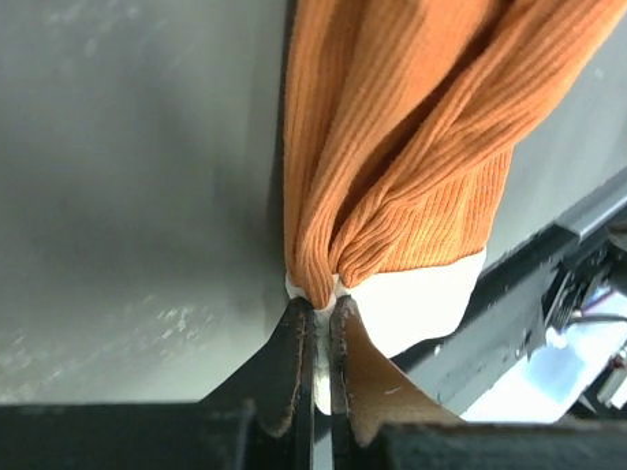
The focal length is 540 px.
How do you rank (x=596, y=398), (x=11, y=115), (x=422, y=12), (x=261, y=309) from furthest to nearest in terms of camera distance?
1. (x=596, y=398)
2. (x=261, y=309)
3. (x=422, y=12)
4. (x=11, y=115)

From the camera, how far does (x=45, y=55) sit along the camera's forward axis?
0.263ft

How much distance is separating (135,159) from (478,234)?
106 millimetres

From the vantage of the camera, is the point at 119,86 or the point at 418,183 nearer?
the point at 119,86

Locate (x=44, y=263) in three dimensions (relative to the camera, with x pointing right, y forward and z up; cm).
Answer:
(-5.0, 9.8, -0.5)

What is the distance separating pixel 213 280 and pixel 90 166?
4.7 cm

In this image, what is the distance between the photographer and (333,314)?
0.421ft

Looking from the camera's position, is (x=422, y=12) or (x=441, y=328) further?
(x=441, y=328)

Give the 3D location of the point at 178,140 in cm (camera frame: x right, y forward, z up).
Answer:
(-2.6, 10.4, 1.8)

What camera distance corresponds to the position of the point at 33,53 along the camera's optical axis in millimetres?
79

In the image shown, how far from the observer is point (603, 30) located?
11.9cm

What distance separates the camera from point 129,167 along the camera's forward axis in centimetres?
10.0

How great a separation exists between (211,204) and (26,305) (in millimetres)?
42

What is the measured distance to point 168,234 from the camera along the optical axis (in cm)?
11.5

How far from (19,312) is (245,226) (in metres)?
0.05

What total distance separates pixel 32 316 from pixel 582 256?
345 mm

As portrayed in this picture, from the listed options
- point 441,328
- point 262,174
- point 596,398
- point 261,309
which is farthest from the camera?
point 596,398

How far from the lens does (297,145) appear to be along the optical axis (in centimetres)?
11.8

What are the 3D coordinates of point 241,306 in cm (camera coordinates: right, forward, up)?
(-2.0, 14.6, -2.0)

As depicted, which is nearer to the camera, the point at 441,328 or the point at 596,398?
the point at 441,328

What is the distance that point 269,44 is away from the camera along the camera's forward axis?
106 millimetres

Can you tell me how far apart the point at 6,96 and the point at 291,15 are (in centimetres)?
5.4

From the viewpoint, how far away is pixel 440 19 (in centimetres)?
10.9
